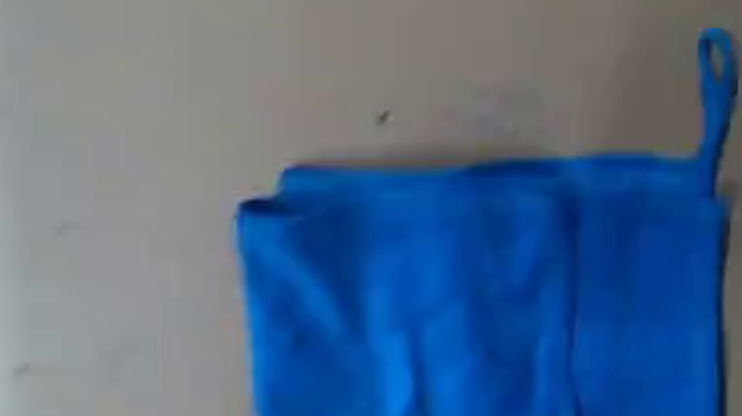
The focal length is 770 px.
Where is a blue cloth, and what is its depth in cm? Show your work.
Position in the image: (484, 341)
Edges: (249, 328), (719, 286)
Apparent size = sqrt((719 - 249)**2 + (328 - 286)**2) = 472 px
True size ~ 17.0 cm
Depth = focal length * true size / apparent size = 770 * 17.0 / 472 = 27.7 cm
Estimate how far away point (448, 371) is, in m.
0.277
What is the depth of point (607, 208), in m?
0.272
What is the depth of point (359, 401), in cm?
28.2
